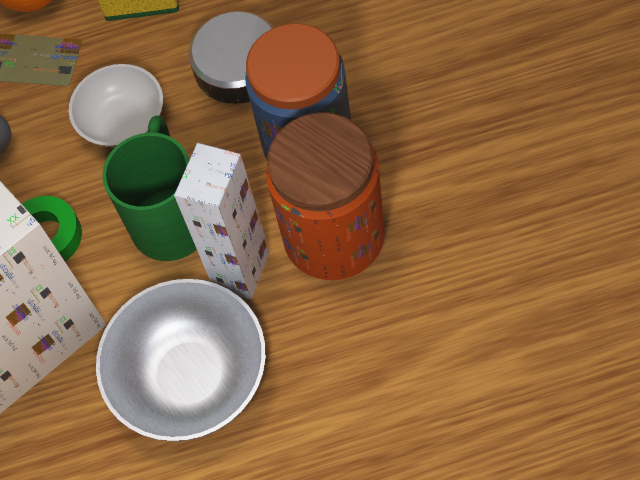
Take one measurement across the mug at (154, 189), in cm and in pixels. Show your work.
True span ≈ 11.6 cm
Endpoints: (129, 137), (187, 254)
Span in the image = sqrt((187 - 129)^2 + (254 - 137)^2) = 131 px
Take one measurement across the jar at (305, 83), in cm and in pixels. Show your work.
True span ≈ 8.1 cm
Endpoints: (249, 98), (344, 73)
Span in the image = sqrt((344 - 249)^2 + (98 - 73)^2) = 98 px
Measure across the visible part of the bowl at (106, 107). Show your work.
True span ≈ 8.6 cm
Endpoints: (72, 123), (159, 84)
Span in the image = sqrt((159 - 72)^2 + (123 - 84)^2) = 95 px
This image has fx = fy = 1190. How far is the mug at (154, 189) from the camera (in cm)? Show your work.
Depth = focal length * true span / span in the image = 1190 * 11.6 / 131 = 105.4 cm
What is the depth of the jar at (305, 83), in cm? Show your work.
Depth = focal length * true span / span in the image = 1190 * 8.1 / 98 = 98.4 cm
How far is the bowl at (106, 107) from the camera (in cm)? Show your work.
Depth = focal length * true span / span in the image = 1190 * 8.6 / 95 = 107.7 cm
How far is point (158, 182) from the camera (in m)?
1.048
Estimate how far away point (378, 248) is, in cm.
100.5
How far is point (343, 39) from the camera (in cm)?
112.1
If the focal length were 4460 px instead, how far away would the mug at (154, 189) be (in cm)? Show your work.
Depth = focal length * true span / span in the image = 4460 * 11.6 / 131 = 394.9 cm
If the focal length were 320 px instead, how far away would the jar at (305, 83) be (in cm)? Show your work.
Depth = focal length * true span / span in the image = 320 * 8.1 / 98 = 26.4 cm
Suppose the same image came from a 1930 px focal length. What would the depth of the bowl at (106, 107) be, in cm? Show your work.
Depth = focal length * true span / span in the image = 1930 * 8.6 / 95 = 174.7 cm
